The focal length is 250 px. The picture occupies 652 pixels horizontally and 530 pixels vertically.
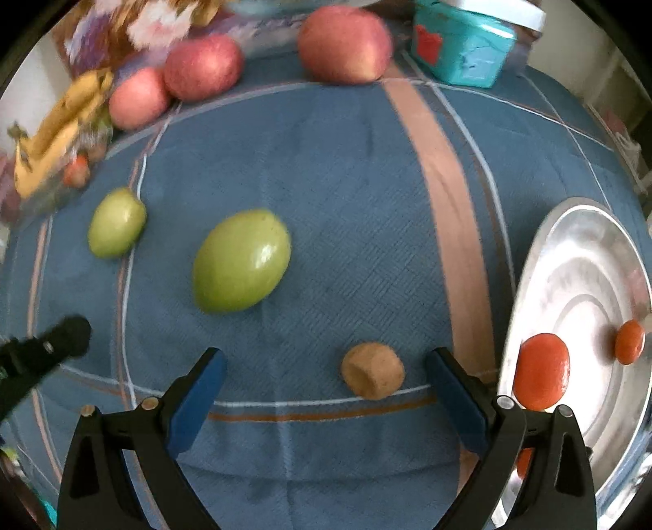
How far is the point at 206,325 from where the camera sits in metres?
0.121

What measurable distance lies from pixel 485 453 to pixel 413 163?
0.468 feet

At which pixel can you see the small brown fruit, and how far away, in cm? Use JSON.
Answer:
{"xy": [373, 375], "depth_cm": 9.3}

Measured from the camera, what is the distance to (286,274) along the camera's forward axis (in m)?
0.123

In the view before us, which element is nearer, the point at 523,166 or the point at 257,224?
the point at 257,224

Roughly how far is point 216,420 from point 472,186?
0.194 metres

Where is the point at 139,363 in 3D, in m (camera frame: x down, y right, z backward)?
(0.051, -0.115, -0.118)

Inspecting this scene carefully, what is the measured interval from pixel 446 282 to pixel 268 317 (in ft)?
0.295

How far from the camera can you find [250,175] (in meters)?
0.137

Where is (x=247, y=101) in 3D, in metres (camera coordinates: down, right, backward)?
(-0.145, -0.063, -0.159)

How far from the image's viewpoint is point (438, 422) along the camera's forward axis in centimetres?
10.2

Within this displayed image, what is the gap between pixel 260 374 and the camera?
0.373 ft

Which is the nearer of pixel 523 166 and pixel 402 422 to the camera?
pixel 402 422

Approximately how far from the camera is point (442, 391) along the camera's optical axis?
90mm

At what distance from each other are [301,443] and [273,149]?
16.8 cm

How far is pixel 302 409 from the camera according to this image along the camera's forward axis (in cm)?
10.9

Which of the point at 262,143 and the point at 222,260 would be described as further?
the point at 262,143

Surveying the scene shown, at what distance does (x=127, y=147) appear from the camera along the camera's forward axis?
16.5cm

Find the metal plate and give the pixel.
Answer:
(578,265)
